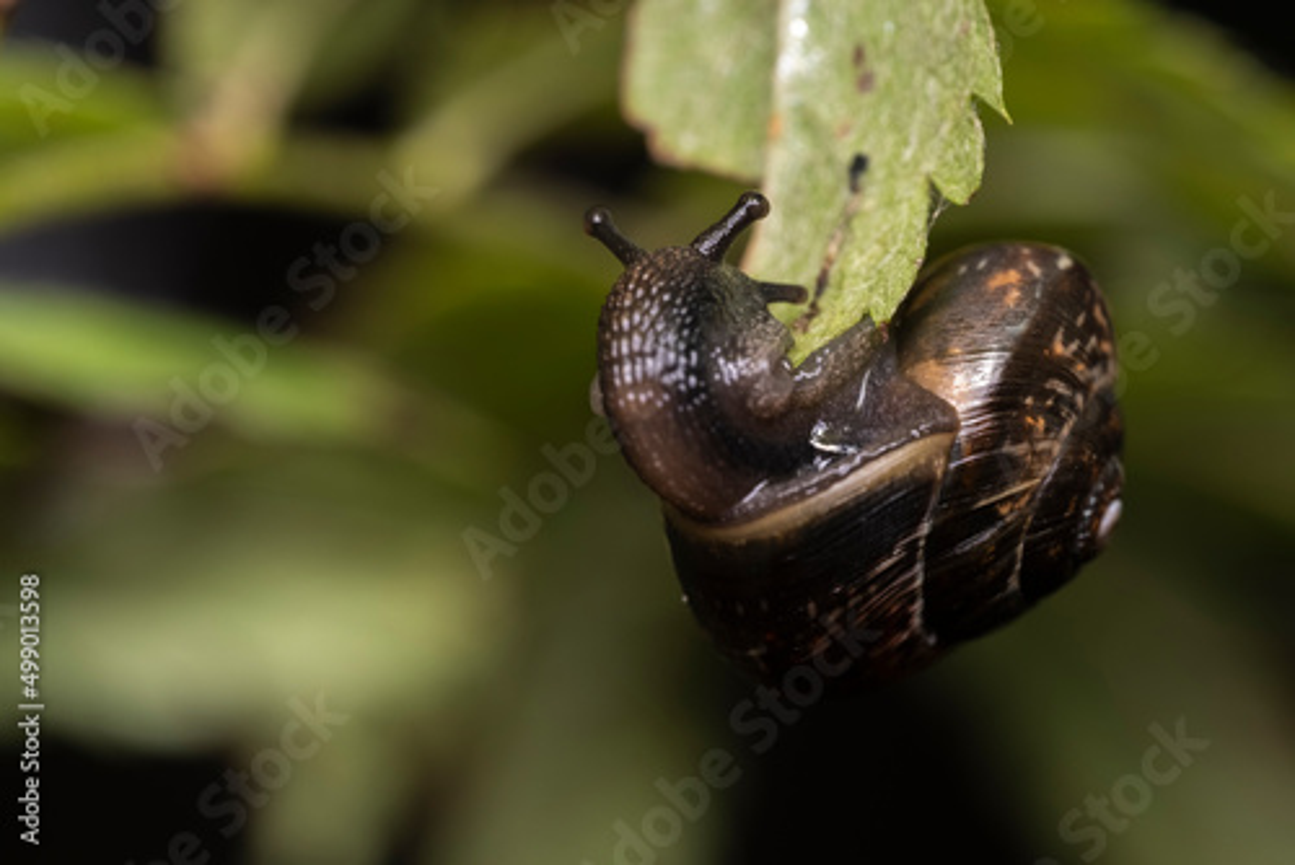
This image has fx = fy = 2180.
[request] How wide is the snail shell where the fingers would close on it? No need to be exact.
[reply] 2cm
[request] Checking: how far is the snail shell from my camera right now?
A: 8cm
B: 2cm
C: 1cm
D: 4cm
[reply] A: 8cm
